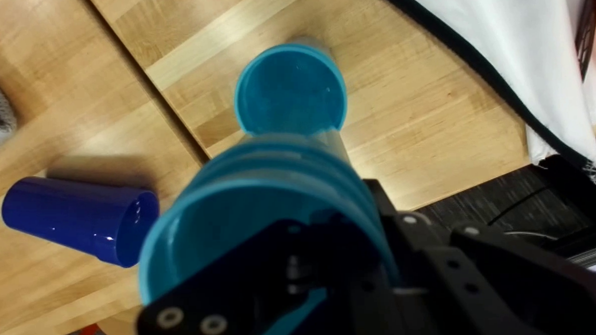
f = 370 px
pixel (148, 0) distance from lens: 344 mm.
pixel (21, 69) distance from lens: 387 mm.
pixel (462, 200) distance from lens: 1500 mm.
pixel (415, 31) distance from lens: 333 mm.
